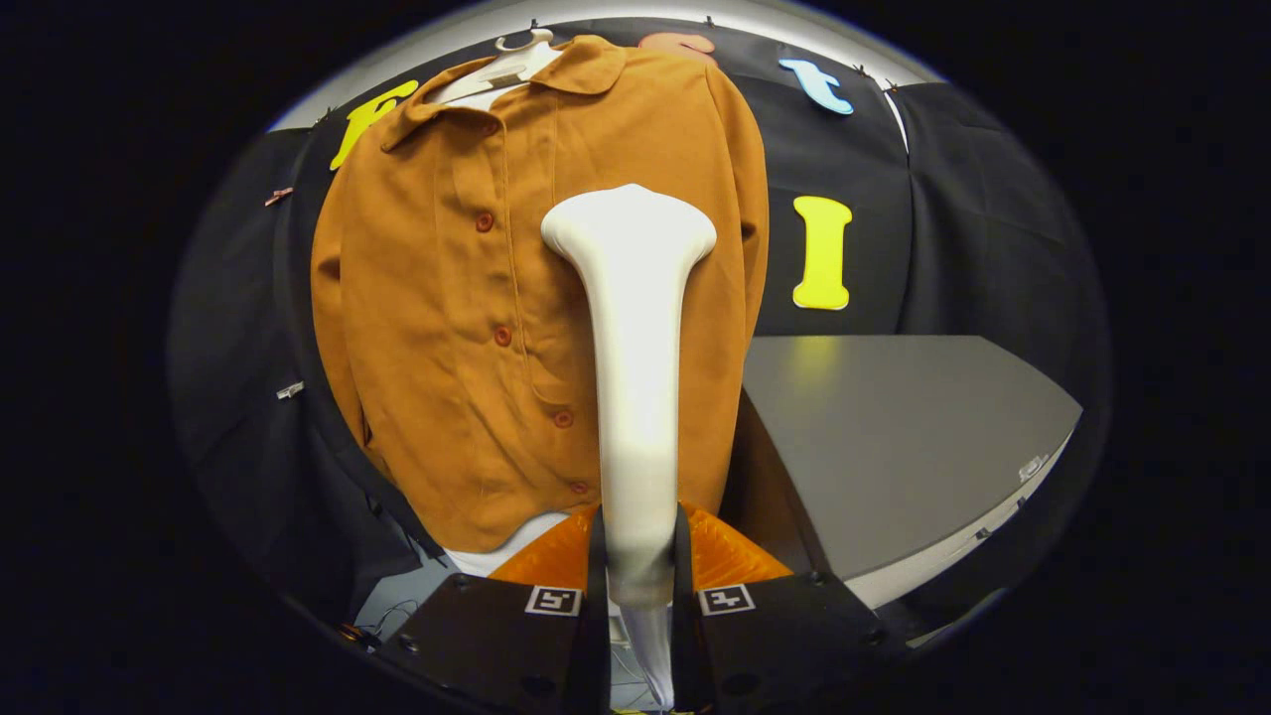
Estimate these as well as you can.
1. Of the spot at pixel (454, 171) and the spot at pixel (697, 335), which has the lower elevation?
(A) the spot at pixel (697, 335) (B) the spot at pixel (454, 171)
A
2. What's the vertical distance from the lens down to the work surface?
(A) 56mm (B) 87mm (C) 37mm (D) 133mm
D
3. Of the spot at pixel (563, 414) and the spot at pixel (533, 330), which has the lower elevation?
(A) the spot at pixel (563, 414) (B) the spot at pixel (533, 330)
A
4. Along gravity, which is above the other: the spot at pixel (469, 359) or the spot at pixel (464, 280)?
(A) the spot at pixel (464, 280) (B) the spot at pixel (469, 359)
A
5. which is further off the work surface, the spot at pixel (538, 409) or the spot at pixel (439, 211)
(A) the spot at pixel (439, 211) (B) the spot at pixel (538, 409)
A
